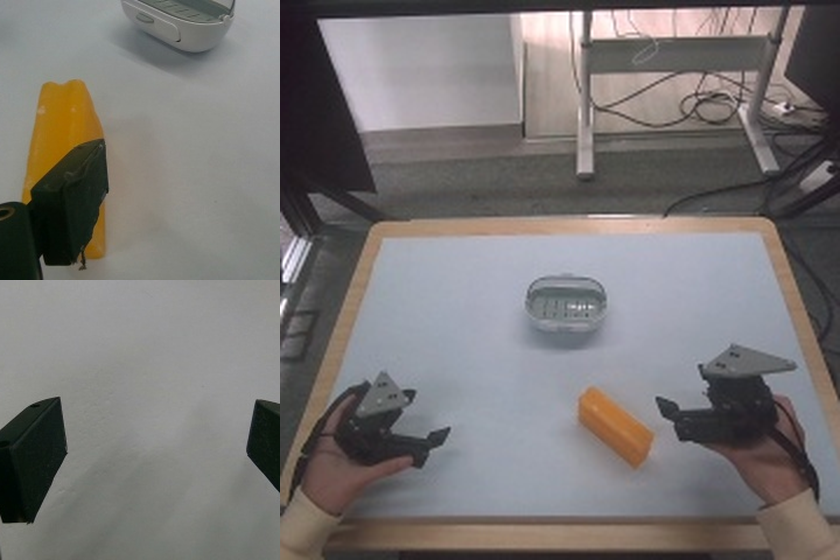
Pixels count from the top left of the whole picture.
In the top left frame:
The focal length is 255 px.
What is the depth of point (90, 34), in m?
0.32
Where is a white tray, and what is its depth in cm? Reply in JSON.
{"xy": [180, 22], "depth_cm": 23.7}
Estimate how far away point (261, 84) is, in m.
0.26
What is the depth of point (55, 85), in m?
0.17
